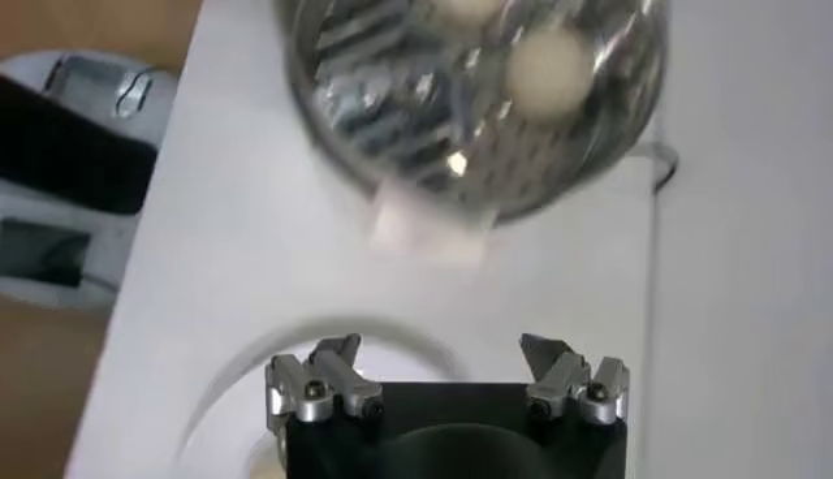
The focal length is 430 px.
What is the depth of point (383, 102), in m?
0.35
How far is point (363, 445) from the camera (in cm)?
12.9
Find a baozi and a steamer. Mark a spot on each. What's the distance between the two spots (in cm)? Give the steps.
Baozi: pixel (547, 72), depth ≈ 34.9 cm
Steamer: pixel (392, 119), depth ≈ 35.4 cm
Gap in the image plane ≈ 13.1 cm
Depth gap = 35.4 - 34.9 = 0.5 cm
Distance = sqrt(gap in the image plane^2 + depth gap^2) = sqrt(13.1^2 + 0.5^2) = 13.1 cm
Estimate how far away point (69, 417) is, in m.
1.03
